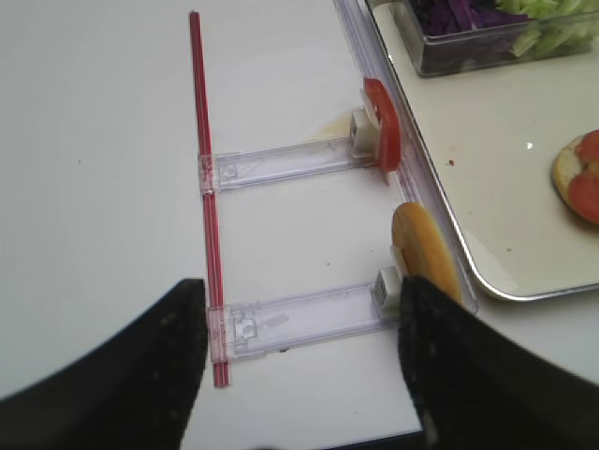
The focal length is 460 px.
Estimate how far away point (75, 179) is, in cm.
40.5
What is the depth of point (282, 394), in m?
0.306
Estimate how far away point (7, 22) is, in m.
0.523
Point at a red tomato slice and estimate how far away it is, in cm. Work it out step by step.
Pixel: (583, 189)
Opposite edges: (583, 172), (583, 217)
Apparent size = 217 − 172 = 45 px
Real size ≈ 3.6 cm
Distance = focal length × real size ÷ apparent size = 460 × 3.6 ÷ 45 = 36.8 cm
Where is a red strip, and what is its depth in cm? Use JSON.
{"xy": [211, 217], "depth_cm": 37.8}
